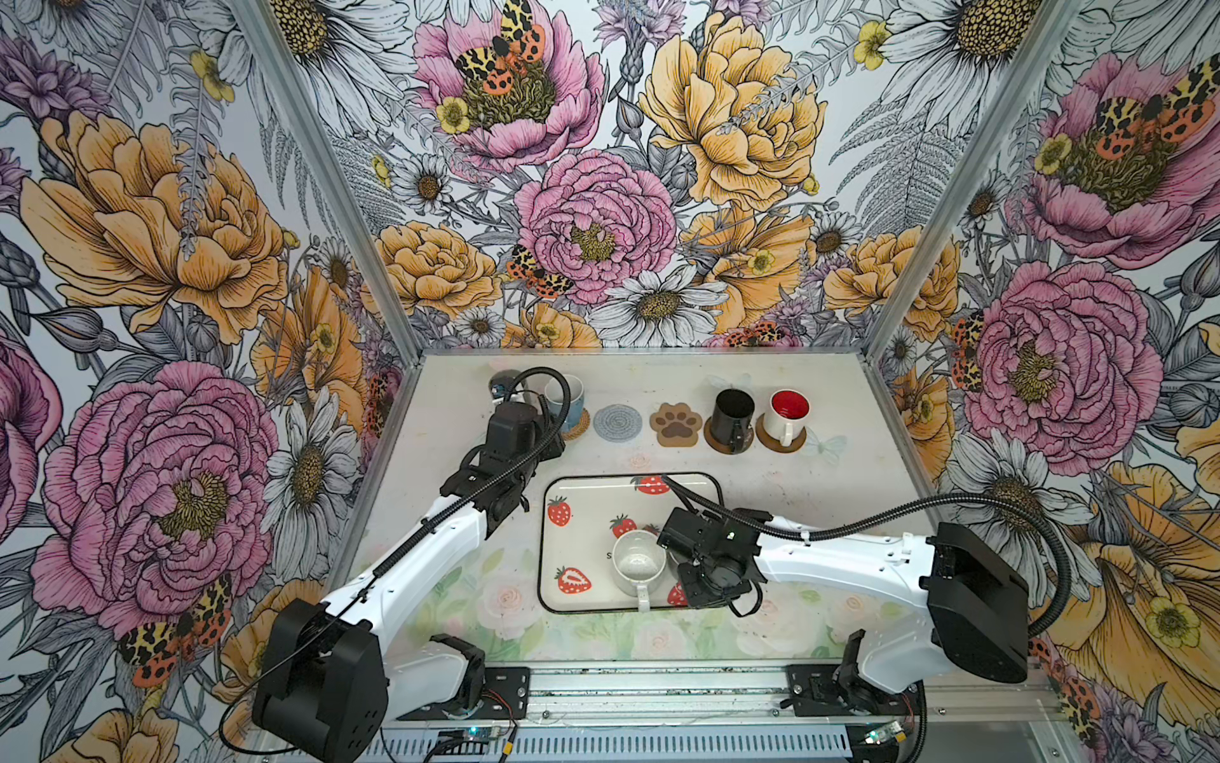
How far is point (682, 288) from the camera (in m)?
1.145
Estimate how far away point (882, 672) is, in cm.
60.6
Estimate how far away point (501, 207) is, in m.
0.993
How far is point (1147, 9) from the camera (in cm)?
62.8
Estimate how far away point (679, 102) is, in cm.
85.2
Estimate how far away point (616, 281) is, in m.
1.125
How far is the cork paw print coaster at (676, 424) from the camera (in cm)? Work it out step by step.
Real size ≈ 12.0 cm
Opposite edges: (649, 424), (702, 424)
Size in the image = 702 - 649 = 53 px
Focal length ≈ 480 px
Depth = focal length × real size / size in the image = 480 × 12.0 / 53 = 108.7 cm
